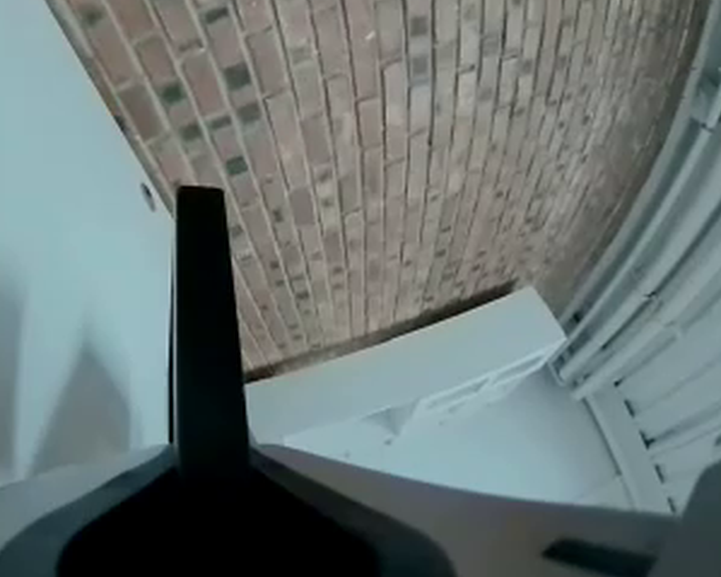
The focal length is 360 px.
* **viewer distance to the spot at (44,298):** 20.4 cm
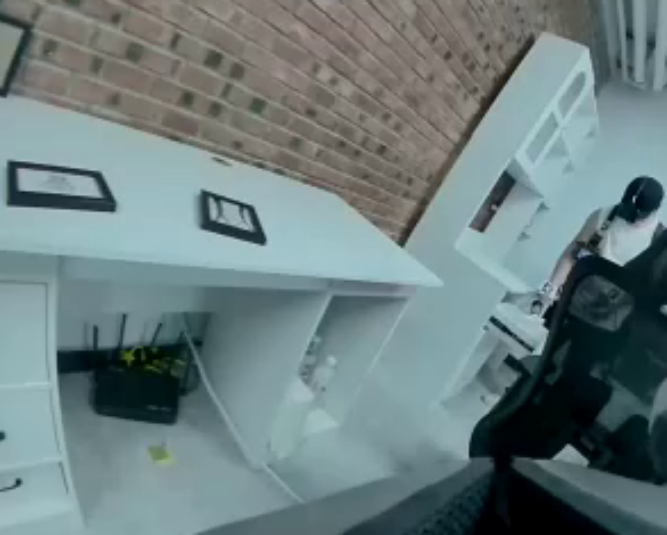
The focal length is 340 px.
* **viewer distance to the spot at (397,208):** 165.6 cm
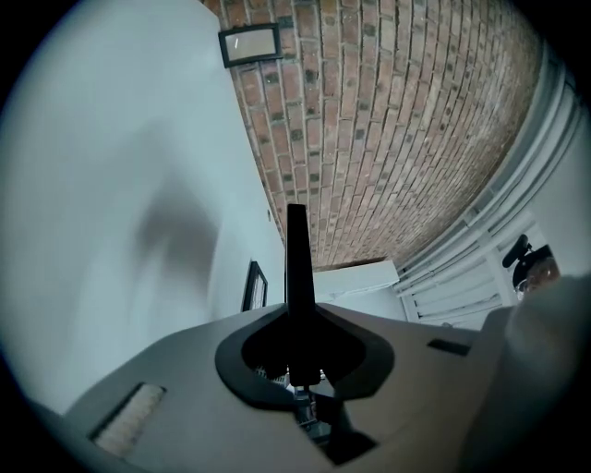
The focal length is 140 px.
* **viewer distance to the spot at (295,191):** 64.7 cm
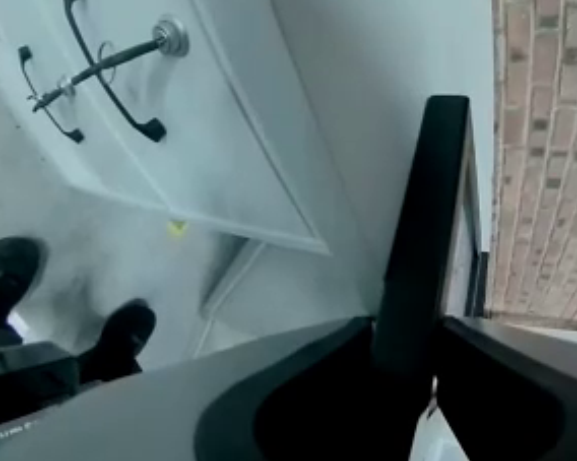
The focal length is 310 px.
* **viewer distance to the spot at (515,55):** 42.2 cm
